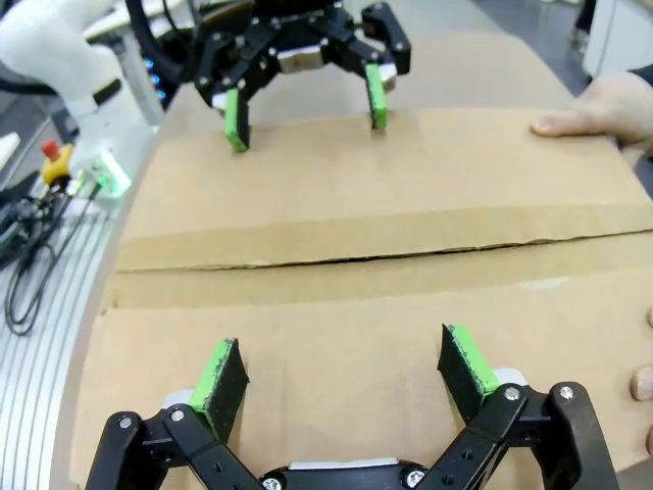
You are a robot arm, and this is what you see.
### What's the distance from my viewpoint to pixel [262, 346] (centimetres)? Just the number.
15.8

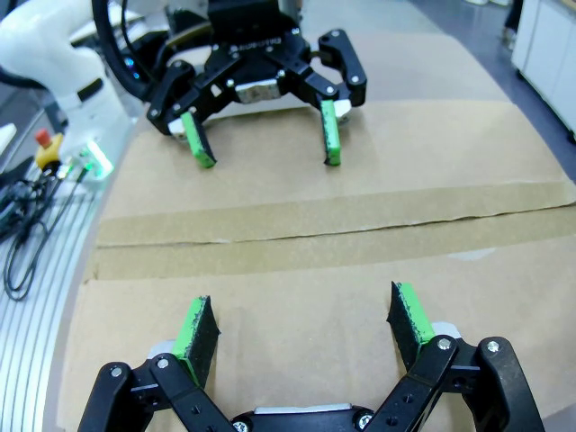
### What's the distance from my viewpoint to pixel [445, 281] (centimetres)? Just the number.
15.5

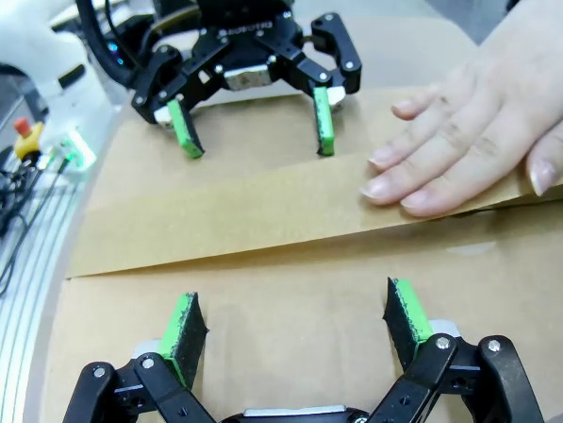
### What's the distance from my viewpoint to pixel [231, 107] (centimetres)? Just the number.
25.0

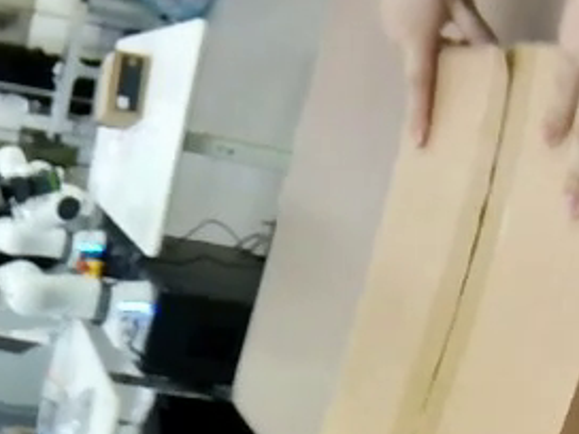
### What's the distance from my viewpoint to pixel [32, 24] (centimetres)? Just the number.
565.8

